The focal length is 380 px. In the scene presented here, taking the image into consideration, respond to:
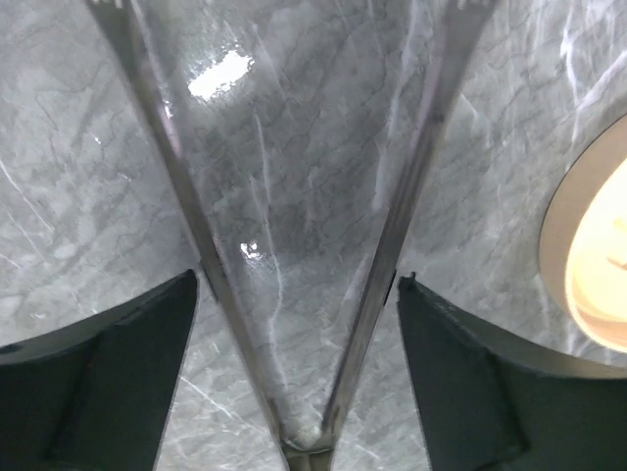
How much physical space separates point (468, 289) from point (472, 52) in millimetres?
99

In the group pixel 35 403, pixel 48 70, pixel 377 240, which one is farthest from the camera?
pixel 377 240

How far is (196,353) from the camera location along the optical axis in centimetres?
17.9

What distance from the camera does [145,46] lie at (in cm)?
12.2

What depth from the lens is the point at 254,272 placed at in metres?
0.162

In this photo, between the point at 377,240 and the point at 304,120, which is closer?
the point at 304,120

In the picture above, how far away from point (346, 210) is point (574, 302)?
0.105m

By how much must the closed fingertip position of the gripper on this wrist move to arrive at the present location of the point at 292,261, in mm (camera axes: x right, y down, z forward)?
(-2, -8, 12)

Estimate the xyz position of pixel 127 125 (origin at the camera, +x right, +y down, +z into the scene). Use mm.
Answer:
(-64, -39, 133)

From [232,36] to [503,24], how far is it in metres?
0.090

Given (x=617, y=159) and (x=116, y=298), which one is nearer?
(x=617, y=159)

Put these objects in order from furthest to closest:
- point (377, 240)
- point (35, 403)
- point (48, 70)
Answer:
point (377, 240) → point (48, 70) → point (35, 403)

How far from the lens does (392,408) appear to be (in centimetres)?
20.5

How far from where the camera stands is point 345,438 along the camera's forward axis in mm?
213

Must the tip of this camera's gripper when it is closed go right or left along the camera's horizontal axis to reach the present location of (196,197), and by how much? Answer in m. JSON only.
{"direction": "left", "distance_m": 0.038}

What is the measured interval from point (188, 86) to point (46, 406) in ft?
0.334

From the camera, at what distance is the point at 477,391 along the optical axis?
0.079 meters

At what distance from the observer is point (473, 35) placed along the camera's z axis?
0.128 meters

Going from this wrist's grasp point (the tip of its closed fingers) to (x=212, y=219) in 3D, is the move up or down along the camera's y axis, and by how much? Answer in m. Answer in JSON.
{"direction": "up", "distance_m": 0.025}

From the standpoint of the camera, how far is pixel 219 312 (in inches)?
6.67

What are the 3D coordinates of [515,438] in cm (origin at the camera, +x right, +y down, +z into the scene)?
(3.5, 3.4, 6.5)

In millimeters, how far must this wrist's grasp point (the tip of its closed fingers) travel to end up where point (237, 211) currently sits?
36

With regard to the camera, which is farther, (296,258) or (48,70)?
(296,258)

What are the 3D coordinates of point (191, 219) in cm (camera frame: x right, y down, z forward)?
(-4.7, -0.7, 14.9)

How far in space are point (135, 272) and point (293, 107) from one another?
3.64 inches

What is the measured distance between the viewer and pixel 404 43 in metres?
0.128
